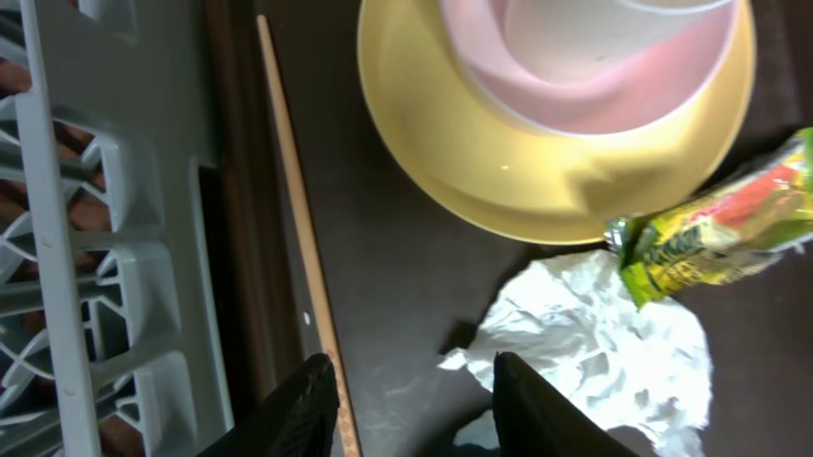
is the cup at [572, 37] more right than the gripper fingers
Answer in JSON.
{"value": true}
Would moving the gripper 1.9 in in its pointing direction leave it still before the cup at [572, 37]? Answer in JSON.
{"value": true}
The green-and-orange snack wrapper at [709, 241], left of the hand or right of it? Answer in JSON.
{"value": "right"}
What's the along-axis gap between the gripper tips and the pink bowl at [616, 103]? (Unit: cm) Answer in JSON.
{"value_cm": 11.6}
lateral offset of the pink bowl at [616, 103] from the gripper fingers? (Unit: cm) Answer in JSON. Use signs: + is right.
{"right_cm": 9.2}
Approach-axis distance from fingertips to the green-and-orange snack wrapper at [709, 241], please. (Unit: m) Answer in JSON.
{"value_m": 0.104}
